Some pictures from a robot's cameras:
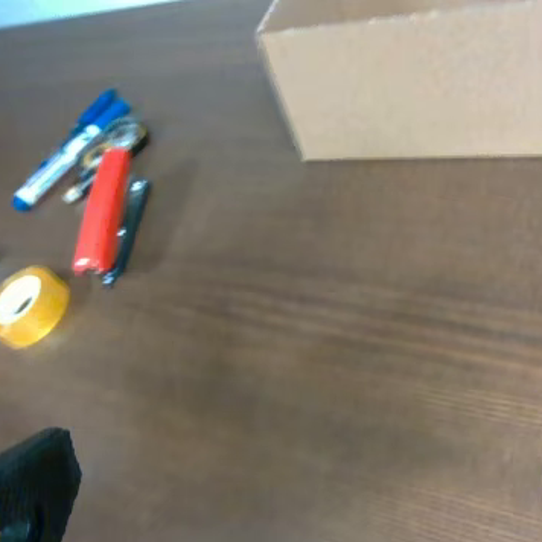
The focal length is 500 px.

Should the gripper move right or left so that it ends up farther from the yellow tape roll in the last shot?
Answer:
right
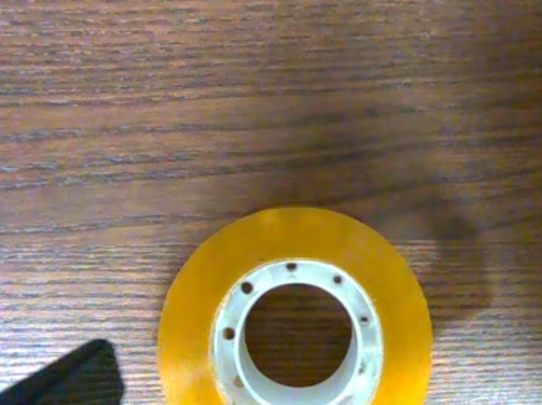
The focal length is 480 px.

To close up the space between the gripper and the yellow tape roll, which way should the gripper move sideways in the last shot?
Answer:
right
